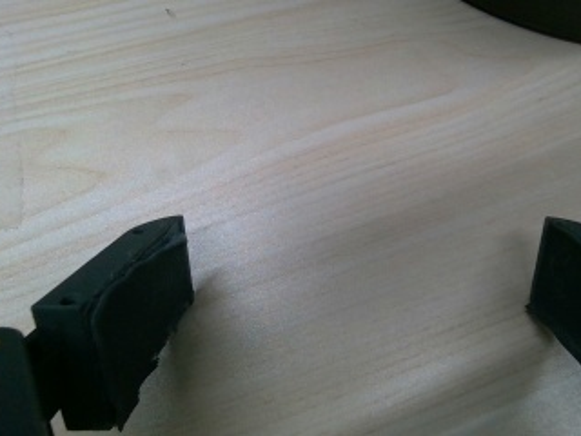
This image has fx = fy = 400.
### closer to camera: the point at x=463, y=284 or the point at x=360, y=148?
the point at x=463, y=284

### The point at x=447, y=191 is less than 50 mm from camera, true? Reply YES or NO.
NO

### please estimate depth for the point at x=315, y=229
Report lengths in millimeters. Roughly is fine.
112 mm

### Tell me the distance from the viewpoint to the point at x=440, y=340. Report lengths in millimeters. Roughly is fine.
95 mm

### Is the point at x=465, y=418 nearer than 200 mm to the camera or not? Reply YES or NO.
YES

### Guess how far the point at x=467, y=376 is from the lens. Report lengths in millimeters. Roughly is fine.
91 mm

